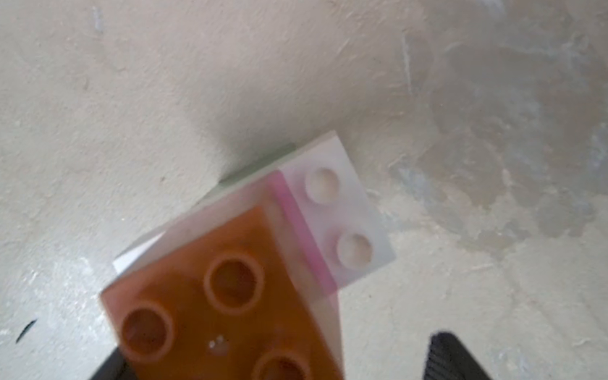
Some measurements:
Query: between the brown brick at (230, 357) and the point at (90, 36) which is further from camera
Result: the point at (90, 36)
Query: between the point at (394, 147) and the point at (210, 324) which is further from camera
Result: the point at (394, 147)
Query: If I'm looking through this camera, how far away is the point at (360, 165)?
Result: approx. 7.1in
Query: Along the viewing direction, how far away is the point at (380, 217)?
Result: approx. 7.2in
